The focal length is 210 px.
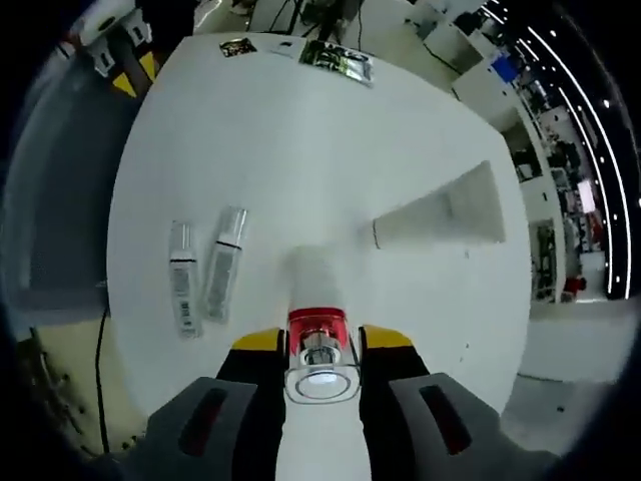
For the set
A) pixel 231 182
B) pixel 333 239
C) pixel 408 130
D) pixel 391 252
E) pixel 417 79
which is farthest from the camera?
pixel 417 79

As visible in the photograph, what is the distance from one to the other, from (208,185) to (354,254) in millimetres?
201

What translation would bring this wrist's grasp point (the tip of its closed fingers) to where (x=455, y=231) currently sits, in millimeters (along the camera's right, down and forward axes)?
(95, -59, 18)

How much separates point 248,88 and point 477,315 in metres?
0.614

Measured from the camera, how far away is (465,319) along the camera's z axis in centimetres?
33.4

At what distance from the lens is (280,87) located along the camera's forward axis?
271mm

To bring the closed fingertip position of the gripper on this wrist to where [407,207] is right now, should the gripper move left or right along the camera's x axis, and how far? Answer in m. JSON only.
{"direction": "right", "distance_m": 0.073}

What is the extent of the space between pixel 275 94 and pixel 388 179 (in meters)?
0.220

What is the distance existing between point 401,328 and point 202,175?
0.342m

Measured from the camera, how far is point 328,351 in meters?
0.093

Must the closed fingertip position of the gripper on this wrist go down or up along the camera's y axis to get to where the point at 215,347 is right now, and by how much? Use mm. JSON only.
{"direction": "down", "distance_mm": 74}

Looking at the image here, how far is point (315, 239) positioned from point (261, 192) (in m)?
0.087

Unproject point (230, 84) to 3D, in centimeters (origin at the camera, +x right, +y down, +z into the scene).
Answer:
(-14.3, -23.7, 24.5)

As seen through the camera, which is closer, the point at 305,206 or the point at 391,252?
the point at 305,206

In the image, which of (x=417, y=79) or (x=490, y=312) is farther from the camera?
(x=417, y=79)

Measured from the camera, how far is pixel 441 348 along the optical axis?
1.001ft

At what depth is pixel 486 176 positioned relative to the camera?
115 mm

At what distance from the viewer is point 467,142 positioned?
0.429m

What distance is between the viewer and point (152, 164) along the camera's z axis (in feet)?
0.646

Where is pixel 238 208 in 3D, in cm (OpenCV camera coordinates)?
(-8.8, -2.9, 21.0)

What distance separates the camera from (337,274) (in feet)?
0.851

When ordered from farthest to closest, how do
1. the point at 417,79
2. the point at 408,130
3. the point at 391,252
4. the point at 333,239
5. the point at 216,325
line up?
the point at 417,79, the point at 408,130, the point at 391,252, the point at 333,239, the point at 216,325

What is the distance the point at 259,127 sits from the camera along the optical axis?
252 mm

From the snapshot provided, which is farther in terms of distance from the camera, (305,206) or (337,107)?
(337,107)

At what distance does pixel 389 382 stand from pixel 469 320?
0.419m

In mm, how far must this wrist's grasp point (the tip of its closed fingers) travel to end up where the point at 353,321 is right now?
144

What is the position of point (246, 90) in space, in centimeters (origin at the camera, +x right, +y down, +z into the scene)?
(-11.6, -22.3, 25.2)
